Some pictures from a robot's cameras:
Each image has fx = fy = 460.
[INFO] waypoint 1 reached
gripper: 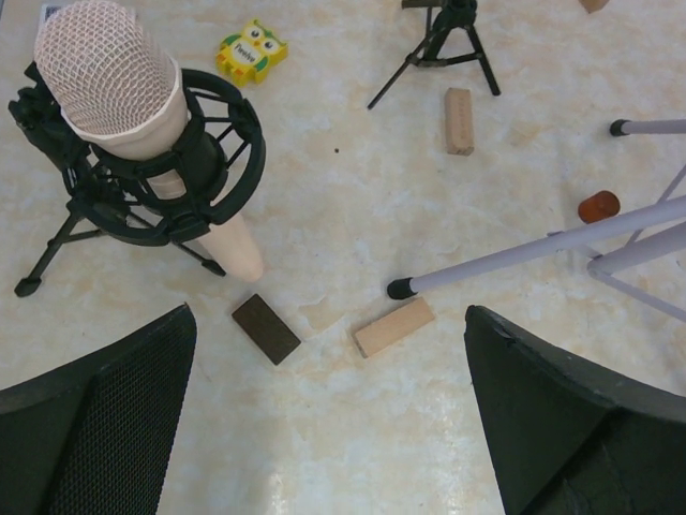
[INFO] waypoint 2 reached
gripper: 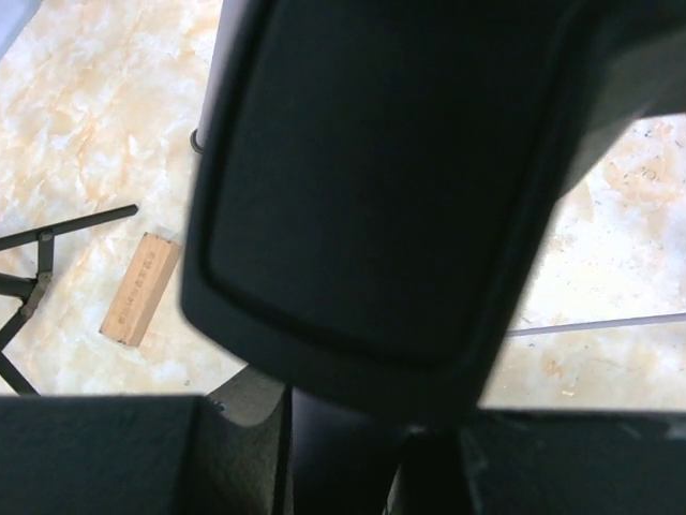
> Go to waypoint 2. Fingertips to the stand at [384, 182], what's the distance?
0.111 metres
